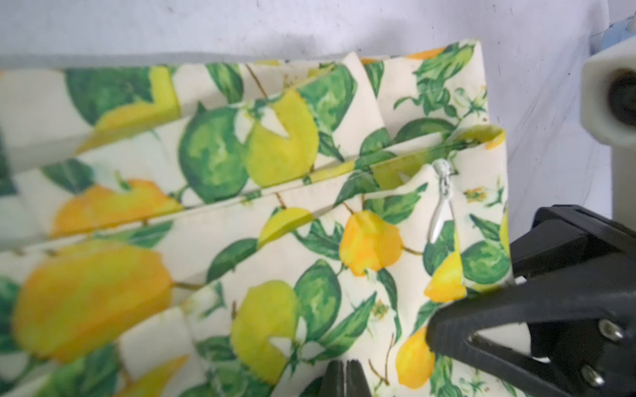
1. How far is pixel (152, 387) from me, looking through this camera? No need to be exact.
Somewhere near 6 cm.
2. How far is the cloth at (224, 218) from me, looking through this camera? No need to be exact.
Somewhere near 7 cm.
3. How far is pixel (434, 228) from me, looking through this camera? No need to be exact.
Somewhere near 10 cm.
4. How far is pixel (501, 165) from me, looking through this camera? No need to be exact.
Somewhere near 10 cm.
5. How far is pixel (394, 378) from me, looking through this camera? No need to be exact.
Somewhere near 11 cm.
6. How far is pixel (161, 198) from me, looking through this camera? No need to be exact.
Somewhere near 7 cm.
7. What's the depth to pixel (183, 124)? No need to be exact.
Its depth is about 7 cm.
8. Compute the depth of pixel (321, 139) in camera coordinates. No need to be exact.
About 9 cm.
